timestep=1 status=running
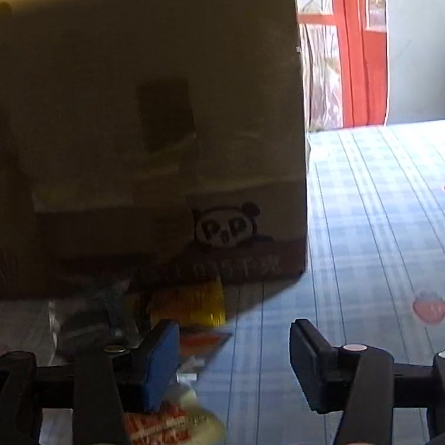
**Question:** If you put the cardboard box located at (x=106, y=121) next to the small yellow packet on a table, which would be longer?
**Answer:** cardboard box

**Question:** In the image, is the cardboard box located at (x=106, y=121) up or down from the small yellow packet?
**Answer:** up

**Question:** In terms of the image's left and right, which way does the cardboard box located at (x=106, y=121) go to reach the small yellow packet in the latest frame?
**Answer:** right

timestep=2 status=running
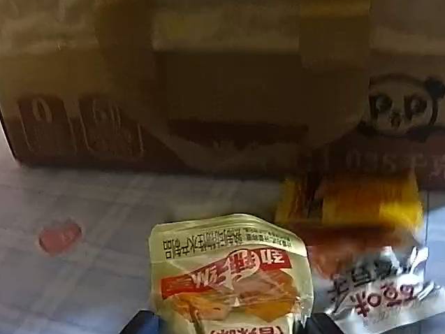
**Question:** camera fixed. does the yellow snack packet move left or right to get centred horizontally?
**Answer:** left

